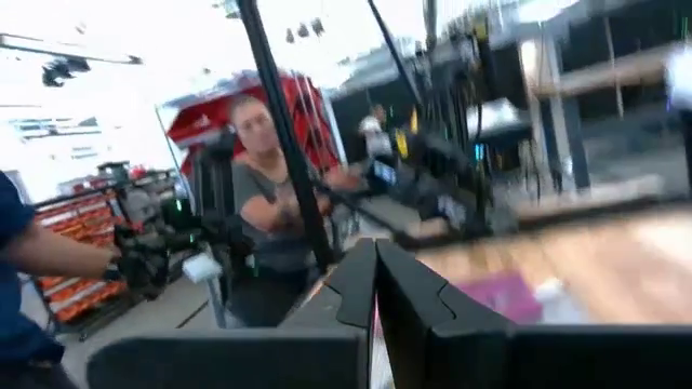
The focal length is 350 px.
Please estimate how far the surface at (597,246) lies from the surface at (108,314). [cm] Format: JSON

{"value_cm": 346.3}

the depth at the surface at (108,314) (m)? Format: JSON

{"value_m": 2.929}

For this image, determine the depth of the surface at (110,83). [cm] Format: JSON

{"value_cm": 356.3}

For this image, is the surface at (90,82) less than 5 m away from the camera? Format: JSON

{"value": true}

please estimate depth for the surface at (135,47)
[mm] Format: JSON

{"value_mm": 3452}

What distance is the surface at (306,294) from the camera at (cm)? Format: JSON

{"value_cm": 78.9}

